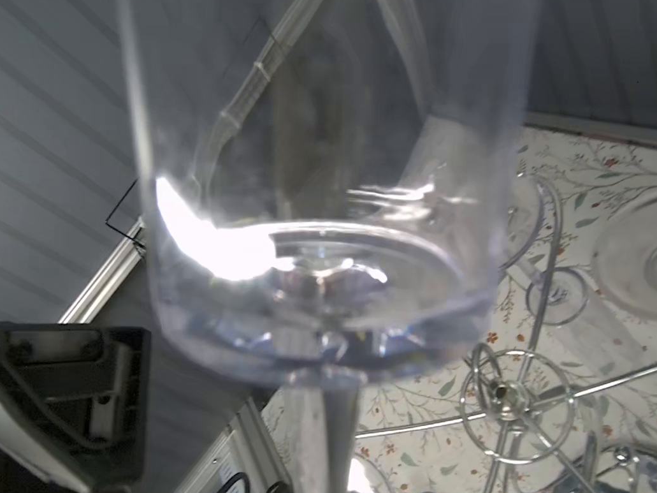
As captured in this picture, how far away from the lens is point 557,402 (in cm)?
49.7

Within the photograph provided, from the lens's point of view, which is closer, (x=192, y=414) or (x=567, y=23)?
(x=567, y=23)

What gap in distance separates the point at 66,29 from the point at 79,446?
0.603 metres

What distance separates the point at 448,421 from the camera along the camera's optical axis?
0.567m

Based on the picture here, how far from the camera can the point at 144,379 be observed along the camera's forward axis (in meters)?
0.148

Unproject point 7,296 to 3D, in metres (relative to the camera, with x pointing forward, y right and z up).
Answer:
(0.618, -0.471, -0.070)

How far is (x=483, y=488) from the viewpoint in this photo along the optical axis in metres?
0.511

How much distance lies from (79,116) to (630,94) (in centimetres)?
77.5

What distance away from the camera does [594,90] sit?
2.230 feet

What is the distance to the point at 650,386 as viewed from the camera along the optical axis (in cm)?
46.3

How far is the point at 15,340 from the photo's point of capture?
141 millimetres

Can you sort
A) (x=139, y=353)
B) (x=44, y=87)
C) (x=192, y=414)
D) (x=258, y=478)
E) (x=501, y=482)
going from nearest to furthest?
(x=139, y=353) < (x=501, y=482) < (x=44, y=87) < (x=258, y=478) < (x=192, y=414)

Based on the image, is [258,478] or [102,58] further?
[258,478]

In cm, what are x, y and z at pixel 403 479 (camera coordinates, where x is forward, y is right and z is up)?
(58.0, 10.4, -30.4)

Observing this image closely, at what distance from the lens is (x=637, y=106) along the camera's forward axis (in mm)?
645

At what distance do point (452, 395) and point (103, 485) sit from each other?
1.872 feet

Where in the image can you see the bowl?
(329,132)

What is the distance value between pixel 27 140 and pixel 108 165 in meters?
0.099
